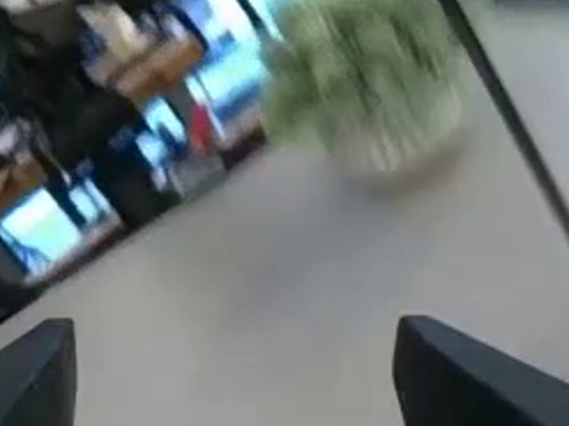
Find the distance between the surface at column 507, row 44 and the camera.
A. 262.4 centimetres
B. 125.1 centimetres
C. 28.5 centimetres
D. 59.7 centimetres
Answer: D. 59.7 centimetres
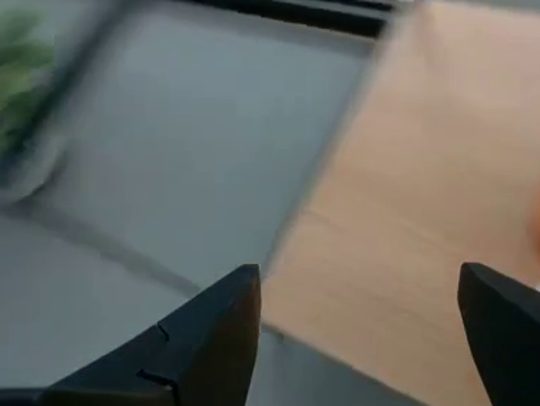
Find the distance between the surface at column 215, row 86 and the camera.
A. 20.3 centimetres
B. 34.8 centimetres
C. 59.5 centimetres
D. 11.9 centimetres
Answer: B. 34.8 centimetres
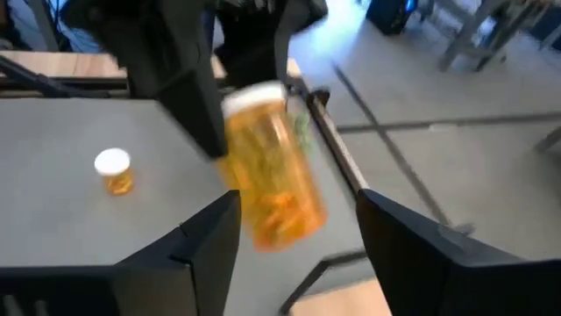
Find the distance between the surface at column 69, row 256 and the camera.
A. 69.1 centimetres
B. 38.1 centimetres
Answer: B. 38.1 centimetres
